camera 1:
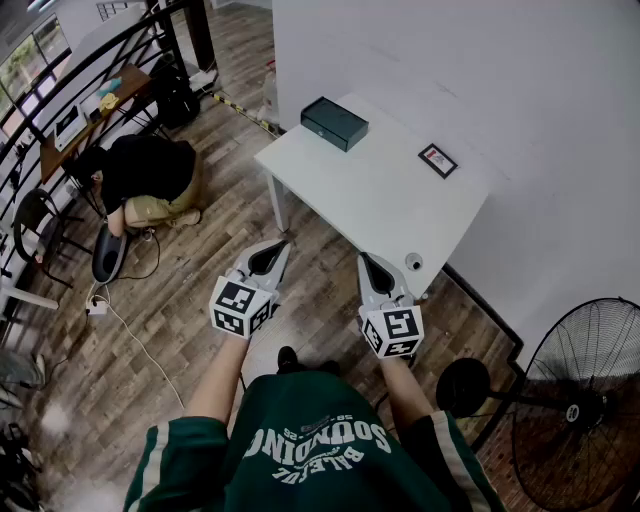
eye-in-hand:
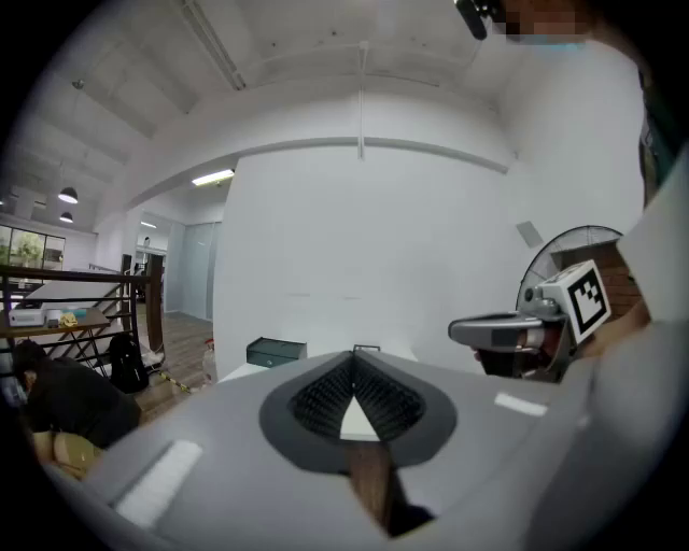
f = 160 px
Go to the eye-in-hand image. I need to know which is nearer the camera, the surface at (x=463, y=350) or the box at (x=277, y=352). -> box at (x=277, y=352)
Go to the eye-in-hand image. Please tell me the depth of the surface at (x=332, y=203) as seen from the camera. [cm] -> 97.4
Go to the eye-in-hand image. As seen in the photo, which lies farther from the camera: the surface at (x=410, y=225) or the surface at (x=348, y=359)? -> surface at (x=410, y=225)
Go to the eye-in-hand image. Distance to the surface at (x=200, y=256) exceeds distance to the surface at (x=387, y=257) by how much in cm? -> 207.3
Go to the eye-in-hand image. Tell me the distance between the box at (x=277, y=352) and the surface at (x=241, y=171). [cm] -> 135.6
